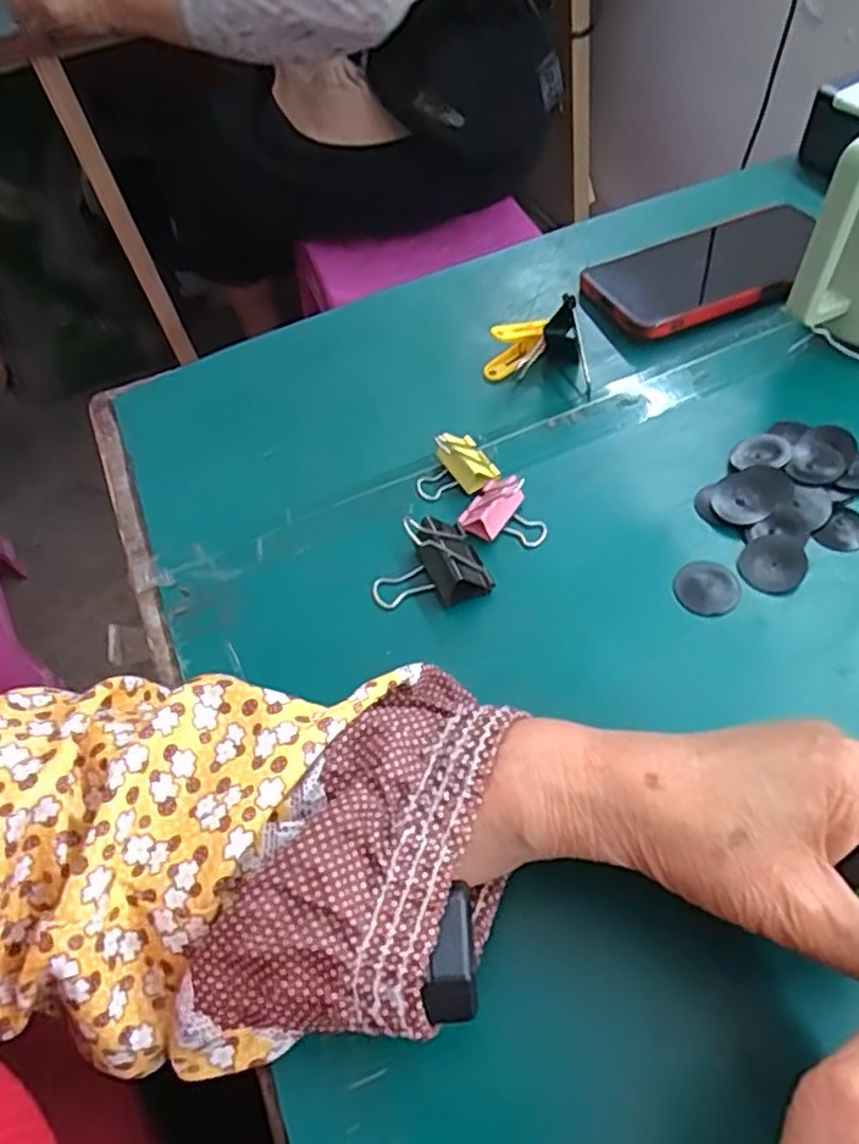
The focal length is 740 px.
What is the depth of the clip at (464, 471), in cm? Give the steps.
Endpoints: (417, 478), (501, 477)
Actual size ~ 4.3 cm
Apparent size = sqrt((501 - 417)**2 + (478 - 477)**2) = 84 px
Depth = focal length * actual size / apparent size = 740 * 4.3 / 84 = 37.9 cm
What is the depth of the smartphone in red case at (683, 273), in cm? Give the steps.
Endpoints: (583, 297), (814, 220)
Actual size ~ 15.3 cm
Apparent size = sqrt((814 - 583)**2 + (297 - 220)**2) = 243 px
Depth = focal length * actual size / apparent size = 740 * 15.3 / 243 = 46.6 cm
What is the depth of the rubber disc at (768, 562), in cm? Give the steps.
Endpoints: (736, 566), (808, 566)
Actual size ~ 3.3 cm
Apparent size = 808 - 736 = 72 px
Depth = focal length * actual size / apparent size = 740 * 3.3 / 72 = 33.9 cm
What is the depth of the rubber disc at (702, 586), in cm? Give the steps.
Endpoints: (672, 589), (740, 589)
Actual size ~ 3.1 cm
Apparent size = 740 - 672 = 68 px
Depth = focal length * actual size / apparent size = 740 * 3.1 / 68 = 33.7 cm
